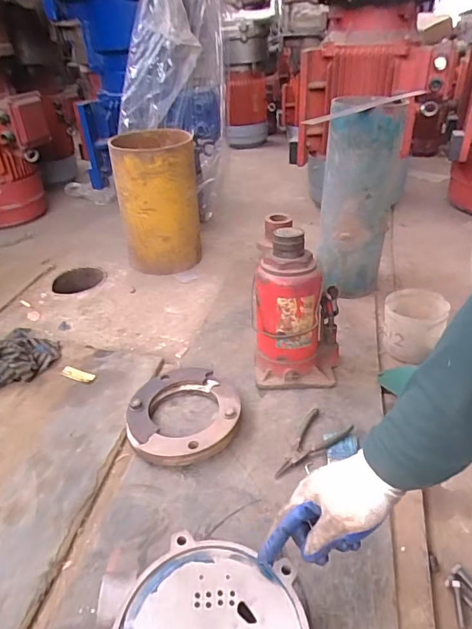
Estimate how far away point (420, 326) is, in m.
0.847
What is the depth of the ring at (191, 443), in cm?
75.2
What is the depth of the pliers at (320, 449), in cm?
68.9
